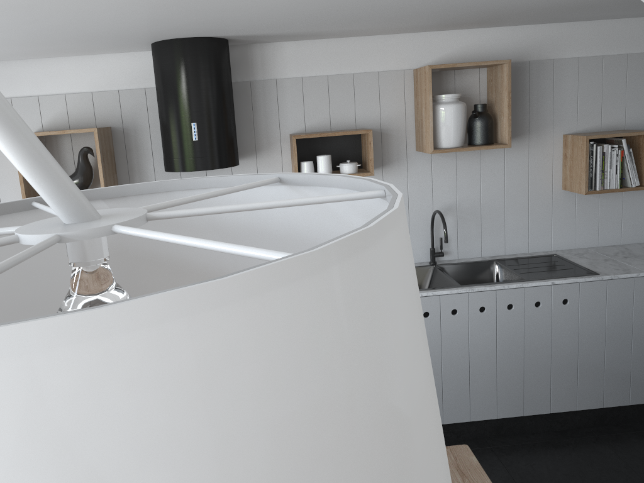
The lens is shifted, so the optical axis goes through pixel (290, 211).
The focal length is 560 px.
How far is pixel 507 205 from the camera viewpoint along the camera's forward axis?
3.48m

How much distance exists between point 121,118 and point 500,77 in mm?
2193

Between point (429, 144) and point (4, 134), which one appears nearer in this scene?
point (4, 134)

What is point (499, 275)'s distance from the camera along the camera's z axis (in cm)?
337

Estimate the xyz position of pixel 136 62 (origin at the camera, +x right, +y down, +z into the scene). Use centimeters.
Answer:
(-89, -86, 321)

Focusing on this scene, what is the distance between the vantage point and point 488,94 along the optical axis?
334cm

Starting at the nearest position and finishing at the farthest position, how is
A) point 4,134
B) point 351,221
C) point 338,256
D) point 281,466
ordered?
1. point 281,466
2. point 338,256
3. point 4,134
4. point 351,221

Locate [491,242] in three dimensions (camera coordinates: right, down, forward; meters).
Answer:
(1.28, 0.19, 3.52)

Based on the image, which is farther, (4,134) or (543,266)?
(543,266)

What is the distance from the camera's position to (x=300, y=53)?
326 centimetres

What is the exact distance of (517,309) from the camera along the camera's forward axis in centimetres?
299

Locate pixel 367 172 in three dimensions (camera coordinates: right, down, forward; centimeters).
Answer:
(44, -23, 319)

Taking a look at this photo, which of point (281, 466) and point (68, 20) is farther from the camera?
point (68, 20)

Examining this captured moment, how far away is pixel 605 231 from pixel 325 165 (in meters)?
1.91

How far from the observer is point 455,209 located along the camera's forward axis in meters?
3.47

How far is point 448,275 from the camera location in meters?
3.41

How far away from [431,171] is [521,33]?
3.18 feet

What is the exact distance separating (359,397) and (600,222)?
385cm

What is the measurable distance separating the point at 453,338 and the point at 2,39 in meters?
2.65

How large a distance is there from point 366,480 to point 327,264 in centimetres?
9

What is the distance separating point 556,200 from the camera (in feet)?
11.5

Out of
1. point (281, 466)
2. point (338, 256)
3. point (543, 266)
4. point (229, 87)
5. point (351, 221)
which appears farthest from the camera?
point (543, 266)

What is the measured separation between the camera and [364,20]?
2.68 m
